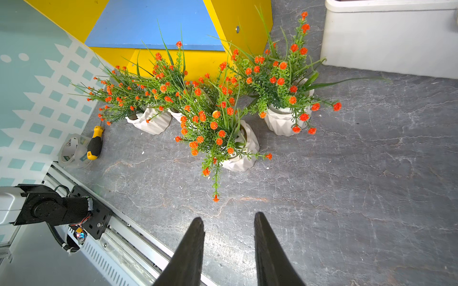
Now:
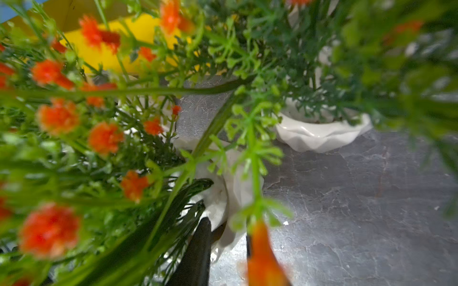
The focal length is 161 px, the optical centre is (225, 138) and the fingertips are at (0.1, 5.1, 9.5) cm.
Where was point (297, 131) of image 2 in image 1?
[274, 117]
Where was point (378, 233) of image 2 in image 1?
[307, 172]
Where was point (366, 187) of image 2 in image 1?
[305, 153]
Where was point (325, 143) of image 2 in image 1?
[285, 124]
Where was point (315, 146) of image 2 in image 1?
[281, 125]
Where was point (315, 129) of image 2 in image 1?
[280, 116]
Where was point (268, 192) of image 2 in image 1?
[261, 153]
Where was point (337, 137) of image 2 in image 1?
[288, 121]
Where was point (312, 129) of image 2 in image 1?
[279, 116]
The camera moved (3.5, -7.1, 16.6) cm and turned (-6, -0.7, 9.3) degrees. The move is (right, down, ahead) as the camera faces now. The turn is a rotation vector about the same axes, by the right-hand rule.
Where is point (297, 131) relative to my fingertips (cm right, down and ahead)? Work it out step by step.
Same point in image 1: (274, 117)
Lens distortion: small
Corrected for the turn = (274, 117) rotated by (6, 0.7, -9.3) degrees = (272, 91)
Shift in y = 91 - 131 = -40 px
Pixels from centre = 91 - 138 = -47 px
Depth = (focal length * move down - pixels from centre * move ahead) / shift = (161 * (-7.1) - (-47) * 16.6) / (-40) = (-1143.1 - (-780.2)) / (-40) = -362.9 / (-40) = 9.1 cm
Right of the camera = (x - centre x) * depth / focal length = (297 - 225) * 9.1 / 161 = 4.1 cm
Down from the camera = (y - centre y) * depth / focal length = (131 - 138) * 9.1 / 161 = -0.4 cm
Offset = (right, down, depth) - fingertips = (4.1, -0.4, 9.1) - (0.1, 5.1, 9.5) = (4.0, -5.5, -0.4) cm
Between the fingers? no
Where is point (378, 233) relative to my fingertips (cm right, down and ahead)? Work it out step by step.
Same point in image 1: (307, 172)
Lens distortion: small
Corrected for the turn = (307, 172) rotated by (6, 0.7, -9.3) degrees = (312, 141)
Shift in y = 141 - 233 = -92 px
Pixels from centre = 141 - 138 = 3 px
Depth = (focal length * move down - pixels from centre * move ahead) / shift = (161 * (-7.1) - 3 * 16.6) / (-92) = (-1143.1 - 49.8) / (-92) = -1192.9 / (-92) = 13.0 cm
Right of the camera ~ 12.5 cm
Down from the camera ~ 7.2 cm
Offset = (right, down, depth) - fingertips = (12.5, 7.2, 13.0) - (0.1, 5.1, 9.5) = (12.4, 2.1, 3.5) cm
Between the fingers? no
